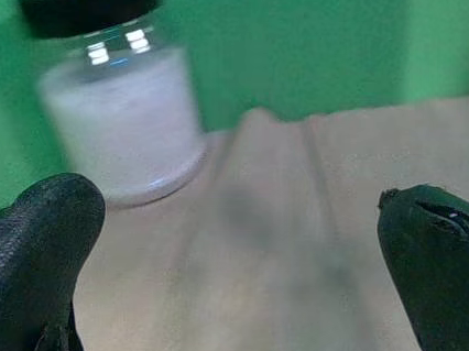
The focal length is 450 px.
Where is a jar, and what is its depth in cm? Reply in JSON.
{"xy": [113, 86], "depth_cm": 29.6}
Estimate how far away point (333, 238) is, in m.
0.275
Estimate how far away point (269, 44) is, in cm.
36.6
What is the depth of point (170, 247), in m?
0.297
